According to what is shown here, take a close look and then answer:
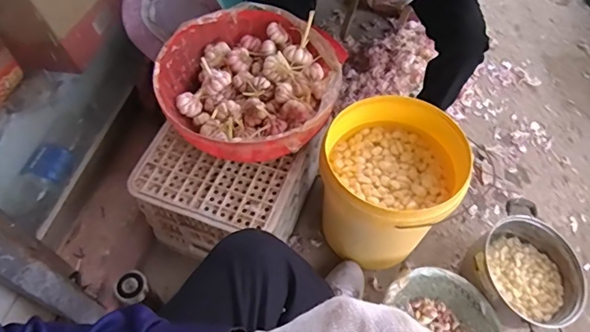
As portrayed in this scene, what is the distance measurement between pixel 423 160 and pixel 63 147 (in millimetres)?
1042

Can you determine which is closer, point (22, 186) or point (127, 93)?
point (22, 186)

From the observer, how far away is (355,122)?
111.6 cm

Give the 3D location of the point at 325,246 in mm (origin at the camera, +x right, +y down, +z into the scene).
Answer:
(89, 238, 1342)

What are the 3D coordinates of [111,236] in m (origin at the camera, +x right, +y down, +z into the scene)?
(-0.512, 0.198, 1.264)

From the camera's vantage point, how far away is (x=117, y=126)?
1410mm

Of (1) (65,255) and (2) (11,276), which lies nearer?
(2) (11,276)

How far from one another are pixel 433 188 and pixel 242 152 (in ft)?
1.564

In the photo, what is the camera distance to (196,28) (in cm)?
119.5

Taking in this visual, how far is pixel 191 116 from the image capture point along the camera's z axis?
3.830 feet

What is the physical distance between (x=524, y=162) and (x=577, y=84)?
0.772 meters

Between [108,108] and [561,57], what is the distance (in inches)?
84.41

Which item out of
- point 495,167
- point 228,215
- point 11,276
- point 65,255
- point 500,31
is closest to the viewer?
point 11,276

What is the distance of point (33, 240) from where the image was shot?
104.0 centimetres

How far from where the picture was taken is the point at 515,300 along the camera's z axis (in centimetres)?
129.3

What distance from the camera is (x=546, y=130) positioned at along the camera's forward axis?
1890 mm

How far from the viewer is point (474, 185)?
156.3cm

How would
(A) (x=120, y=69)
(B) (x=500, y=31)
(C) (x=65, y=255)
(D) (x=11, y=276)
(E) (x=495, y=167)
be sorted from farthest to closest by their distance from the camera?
(B) (x=500, y=31) > (E) (x=495, y=167) > (A) (x=120, y=69) > (C) (x=65, y=255) > (D) (x=11, y=276)

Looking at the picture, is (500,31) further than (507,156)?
Yes

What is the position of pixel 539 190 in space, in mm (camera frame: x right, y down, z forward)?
(901, 89, 1666)

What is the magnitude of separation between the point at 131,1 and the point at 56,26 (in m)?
0.235

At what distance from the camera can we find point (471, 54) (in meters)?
1.247

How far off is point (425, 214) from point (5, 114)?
3.660ft
